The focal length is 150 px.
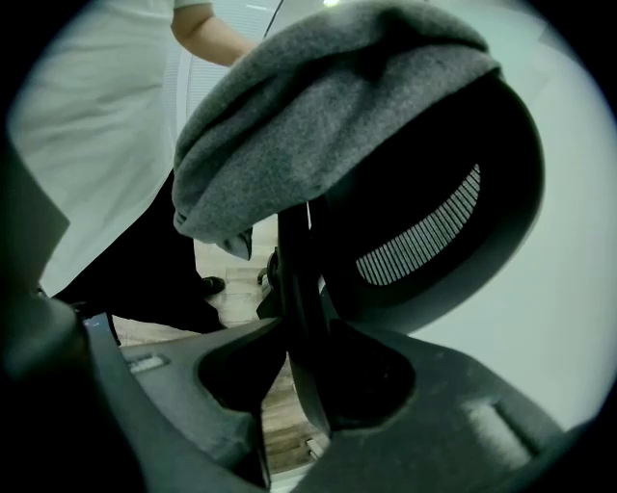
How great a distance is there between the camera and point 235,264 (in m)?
1.17

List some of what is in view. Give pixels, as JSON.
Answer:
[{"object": "cloth", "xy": [317, 126]}]

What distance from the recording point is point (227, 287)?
1045 millimetres

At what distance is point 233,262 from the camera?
1175 millimetres

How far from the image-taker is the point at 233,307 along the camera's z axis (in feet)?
3.24

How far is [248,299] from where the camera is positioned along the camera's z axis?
1061 mm

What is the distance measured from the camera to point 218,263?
1.11m

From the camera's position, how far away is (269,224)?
1544mm

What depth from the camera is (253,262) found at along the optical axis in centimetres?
124.6
